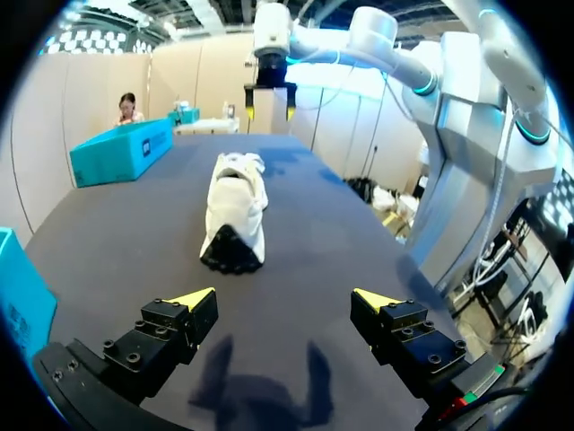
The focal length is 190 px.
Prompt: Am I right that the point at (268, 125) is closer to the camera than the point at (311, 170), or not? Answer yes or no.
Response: No

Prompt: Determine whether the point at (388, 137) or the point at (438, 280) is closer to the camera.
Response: point at (438, 280)

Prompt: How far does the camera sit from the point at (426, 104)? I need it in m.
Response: 0.394

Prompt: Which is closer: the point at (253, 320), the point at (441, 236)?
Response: point at (253, 320)

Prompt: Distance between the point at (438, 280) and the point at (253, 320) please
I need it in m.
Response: 0.688

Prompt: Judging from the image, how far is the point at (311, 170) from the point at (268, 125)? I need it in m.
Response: 1.795

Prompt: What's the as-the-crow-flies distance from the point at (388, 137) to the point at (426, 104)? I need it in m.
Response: 2.162

